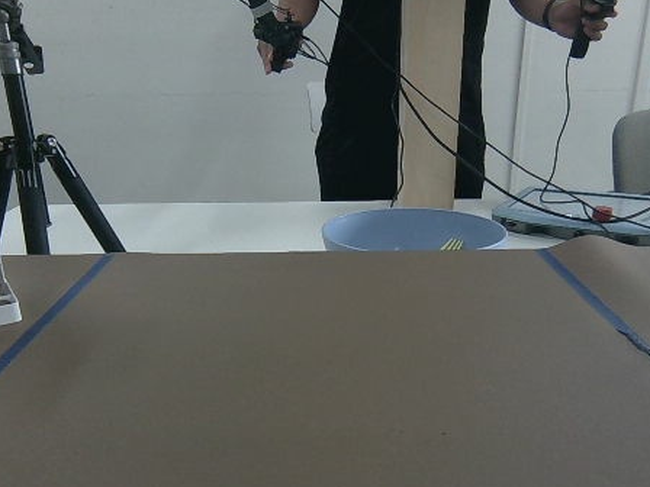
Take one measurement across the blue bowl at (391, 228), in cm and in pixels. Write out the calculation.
Real span ≈ 19.5 cm
Edges: (322, 229), (504, 229)
Span in the image = 504 − 322 = 182 px
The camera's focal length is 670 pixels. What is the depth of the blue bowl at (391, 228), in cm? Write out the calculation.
Distance from the camera = focal length × real span / span in the image = 670 × 19.5 / 182 = 71.8 cm
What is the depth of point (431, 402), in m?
0.367
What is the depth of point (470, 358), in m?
0.418
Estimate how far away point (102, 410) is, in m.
0.362
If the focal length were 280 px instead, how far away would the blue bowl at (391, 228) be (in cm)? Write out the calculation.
Distance from the camera = focal length × real span / span in the image = 280 × 19.5 / 182 = 30.0 cm
